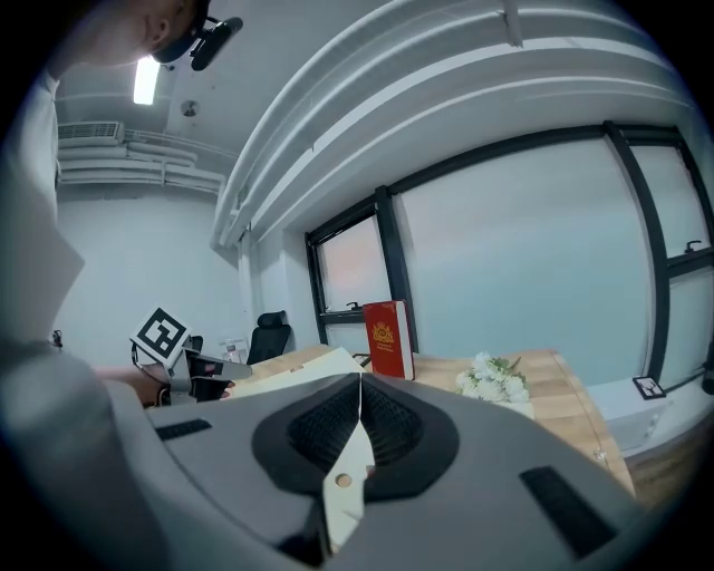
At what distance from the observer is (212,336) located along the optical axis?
5.476 feet

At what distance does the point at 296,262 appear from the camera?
1.556 m

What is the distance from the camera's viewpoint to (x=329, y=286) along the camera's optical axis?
159.6cm

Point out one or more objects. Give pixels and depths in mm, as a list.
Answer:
- folder (324,366): 415 mm

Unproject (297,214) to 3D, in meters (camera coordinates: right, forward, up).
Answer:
(-0.524, 1.315, 0.636)

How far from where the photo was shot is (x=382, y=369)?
0.562 metres

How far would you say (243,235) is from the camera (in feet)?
5.590

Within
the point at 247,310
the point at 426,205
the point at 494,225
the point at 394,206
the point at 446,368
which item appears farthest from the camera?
the point at 247,310

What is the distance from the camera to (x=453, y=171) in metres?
0.852

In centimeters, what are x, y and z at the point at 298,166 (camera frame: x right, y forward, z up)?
(-45.1, 105.4, 91.6)

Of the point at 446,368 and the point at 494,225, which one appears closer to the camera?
the point at 446,368

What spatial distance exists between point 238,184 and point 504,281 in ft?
6.037

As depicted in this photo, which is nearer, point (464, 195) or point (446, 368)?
point (446, 368)

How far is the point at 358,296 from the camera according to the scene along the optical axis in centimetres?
137.5

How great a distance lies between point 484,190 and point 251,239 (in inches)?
93.23

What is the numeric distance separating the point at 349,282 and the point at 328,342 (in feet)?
2.253

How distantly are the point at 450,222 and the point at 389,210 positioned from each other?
0.400 metres

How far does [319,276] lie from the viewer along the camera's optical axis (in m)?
1.650
